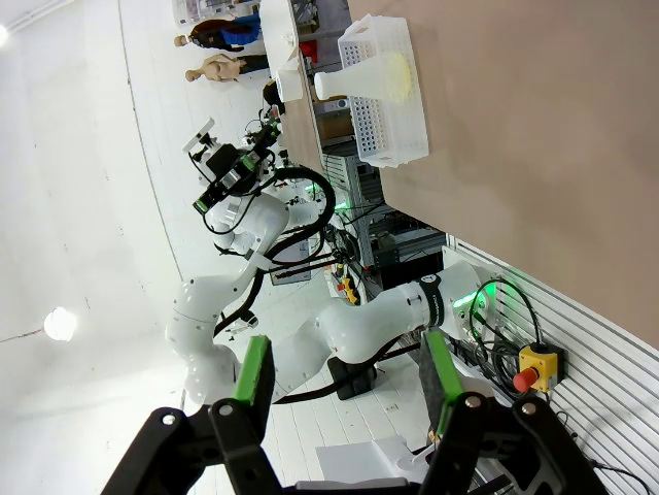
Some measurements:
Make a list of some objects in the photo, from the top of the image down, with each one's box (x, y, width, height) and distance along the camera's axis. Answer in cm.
white plastic basket: [339, 14, 89, 153], 62.6 cm
white plastic bottle: [314, 52, 98, 51], 60.3 cm

